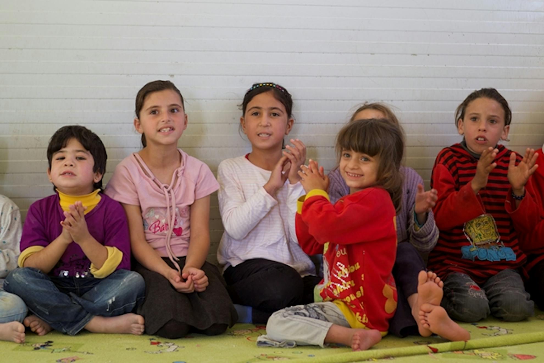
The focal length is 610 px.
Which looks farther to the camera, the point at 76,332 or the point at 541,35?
the point at 541,35

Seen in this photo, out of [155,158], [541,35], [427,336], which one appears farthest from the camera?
[541,35]

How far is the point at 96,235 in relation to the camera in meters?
1.98

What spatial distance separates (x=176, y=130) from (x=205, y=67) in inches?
14.8

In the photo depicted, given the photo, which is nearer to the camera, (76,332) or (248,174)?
(76,332)

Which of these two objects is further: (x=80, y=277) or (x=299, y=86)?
(x=299, y=86)

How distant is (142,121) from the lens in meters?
2.15

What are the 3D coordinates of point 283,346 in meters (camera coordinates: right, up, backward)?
(0.03, -0.47, -1.72)

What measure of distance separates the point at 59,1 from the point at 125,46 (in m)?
0.29

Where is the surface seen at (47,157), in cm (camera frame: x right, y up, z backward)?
(-83, 9, -224)

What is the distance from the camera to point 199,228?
213 centimetres

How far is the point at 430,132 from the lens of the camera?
2.54 meters

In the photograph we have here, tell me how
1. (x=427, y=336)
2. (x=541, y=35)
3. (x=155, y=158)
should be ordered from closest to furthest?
(x=427, y=336) → (x=155, y=158) → (x=541, y=35)

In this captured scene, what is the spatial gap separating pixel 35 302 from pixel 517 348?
1401 mm

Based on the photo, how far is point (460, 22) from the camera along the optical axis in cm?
252

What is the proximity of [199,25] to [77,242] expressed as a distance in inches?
39.4

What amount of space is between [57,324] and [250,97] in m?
1.05

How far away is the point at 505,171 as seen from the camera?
2271 mm

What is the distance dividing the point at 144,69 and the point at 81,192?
1.96 ft

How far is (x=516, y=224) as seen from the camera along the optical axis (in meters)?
2.21

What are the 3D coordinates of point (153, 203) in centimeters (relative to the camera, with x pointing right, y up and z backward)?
(-41, -7, -211)

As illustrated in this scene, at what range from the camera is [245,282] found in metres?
2.04

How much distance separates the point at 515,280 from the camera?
210 centimetres
